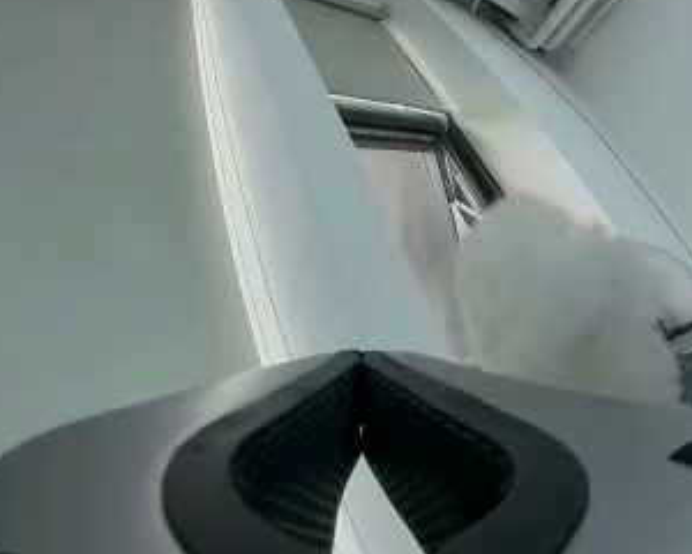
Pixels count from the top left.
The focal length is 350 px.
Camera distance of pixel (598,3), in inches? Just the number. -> 59.9
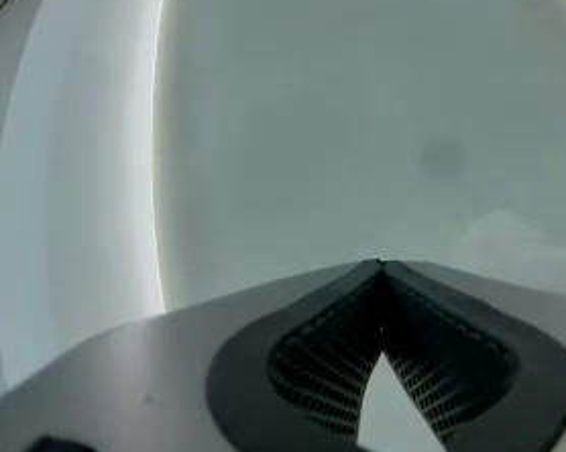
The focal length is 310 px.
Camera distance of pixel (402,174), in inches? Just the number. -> 13.8
